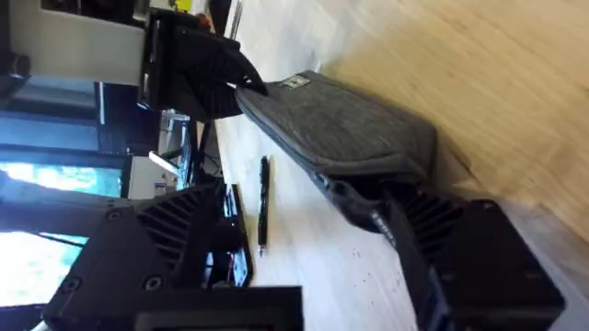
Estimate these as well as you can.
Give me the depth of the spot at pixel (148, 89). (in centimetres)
34.5
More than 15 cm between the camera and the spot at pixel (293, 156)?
Yes
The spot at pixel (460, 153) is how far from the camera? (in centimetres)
20.6
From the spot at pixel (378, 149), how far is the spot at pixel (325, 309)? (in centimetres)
20.5
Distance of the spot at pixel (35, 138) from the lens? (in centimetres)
308.7
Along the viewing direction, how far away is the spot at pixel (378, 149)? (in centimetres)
19.5
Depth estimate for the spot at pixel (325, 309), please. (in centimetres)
33.0
